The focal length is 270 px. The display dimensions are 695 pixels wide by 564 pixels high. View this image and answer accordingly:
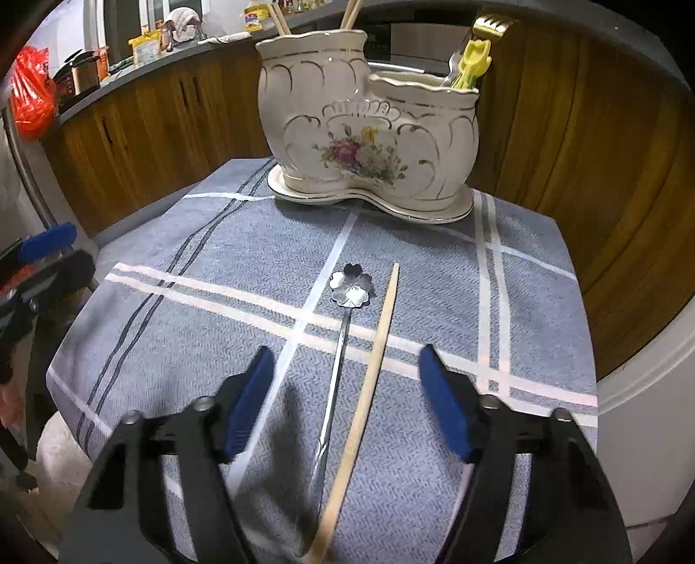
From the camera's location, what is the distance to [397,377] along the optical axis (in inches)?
5.35

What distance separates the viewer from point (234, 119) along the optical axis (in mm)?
1013

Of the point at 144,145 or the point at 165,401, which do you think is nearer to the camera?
the point at 165,401

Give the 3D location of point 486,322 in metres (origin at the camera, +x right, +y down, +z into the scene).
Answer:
(0.092, 0.025, 0.155)

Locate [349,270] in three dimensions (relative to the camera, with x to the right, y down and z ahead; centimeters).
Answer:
(0.3, -0.9, 17.2)

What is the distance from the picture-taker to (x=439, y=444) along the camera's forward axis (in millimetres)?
110

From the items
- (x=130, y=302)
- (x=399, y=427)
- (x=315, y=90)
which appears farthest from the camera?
(x=130, y=302)

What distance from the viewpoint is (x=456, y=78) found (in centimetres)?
14.2

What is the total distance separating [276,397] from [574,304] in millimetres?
229

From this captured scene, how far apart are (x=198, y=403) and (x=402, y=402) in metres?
0.098

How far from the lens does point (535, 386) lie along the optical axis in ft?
0.403

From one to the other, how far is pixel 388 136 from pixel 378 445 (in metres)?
0.178

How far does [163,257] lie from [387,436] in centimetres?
22.4

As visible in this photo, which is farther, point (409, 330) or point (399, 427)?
point (409, 330)

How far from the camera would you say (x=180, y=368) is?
5.41 inches

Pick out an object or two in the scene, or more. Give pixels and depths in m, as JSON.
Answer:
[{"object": "spoon", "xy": [348, 304], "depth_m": 0.167}]

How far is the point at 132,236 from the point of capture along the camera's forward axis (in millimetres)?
1045

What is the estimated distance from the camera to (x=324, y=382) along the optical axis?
13.6 centimetres
